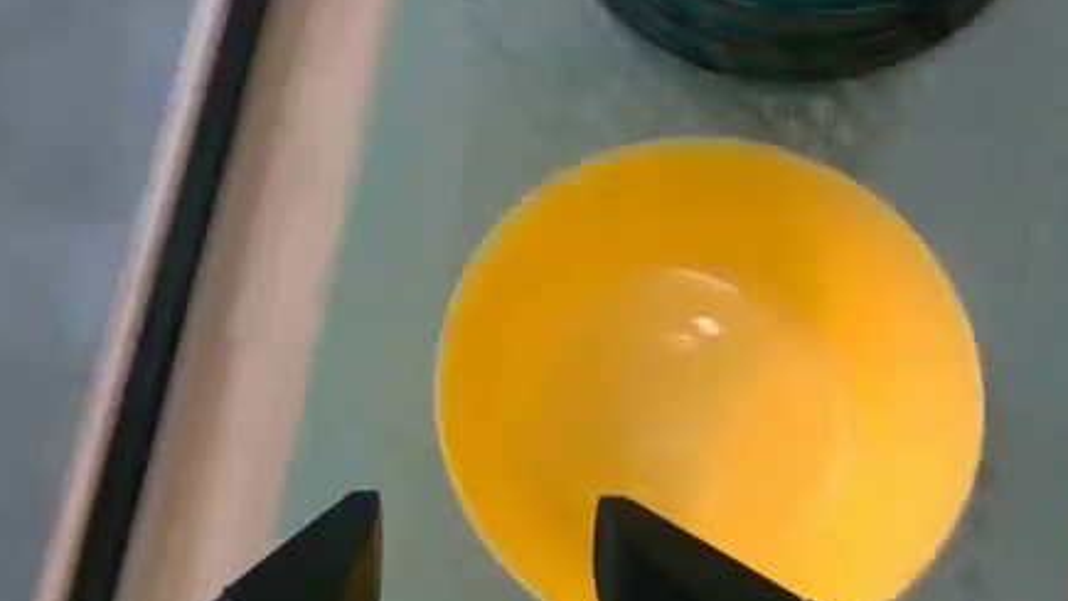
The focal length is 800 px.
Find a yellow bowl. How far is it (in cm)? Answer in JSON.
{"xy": [709, 363], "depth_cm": 21.5}
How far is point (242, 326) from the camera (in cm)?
44.1
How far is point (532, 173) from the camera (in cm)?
26.2
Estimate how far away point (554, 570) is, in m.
0.20
